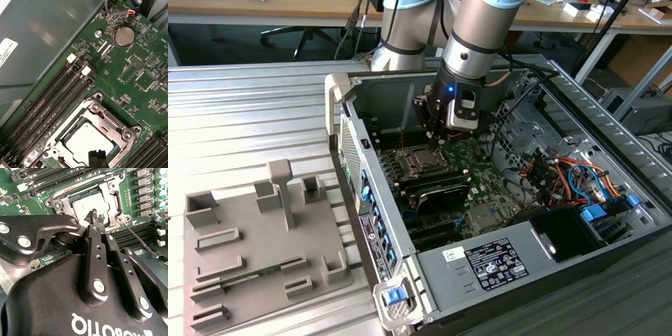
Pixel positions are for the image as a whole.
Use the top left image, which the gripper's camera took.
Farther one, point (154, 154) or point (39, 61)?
point (154, 154)
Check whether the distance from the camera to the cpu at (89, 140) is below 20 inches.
yes
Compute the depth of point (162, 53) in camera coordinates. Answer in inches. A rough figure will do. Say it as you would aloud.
eight inches
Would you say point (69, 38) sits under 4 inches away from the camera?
no
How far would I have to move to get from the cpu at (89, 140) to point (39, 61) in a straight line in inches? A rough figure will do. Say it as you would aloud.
four inches
